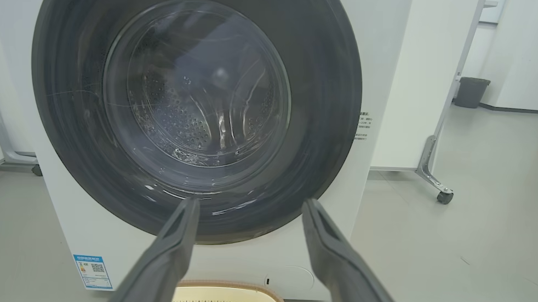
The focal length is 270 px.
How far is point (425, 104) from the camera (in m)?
1.085
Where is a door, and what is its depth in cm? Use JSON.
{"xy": [332, 112], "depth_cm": 38.6}
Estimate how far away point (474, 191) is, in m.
1.173
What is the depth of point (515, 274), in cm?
74.7
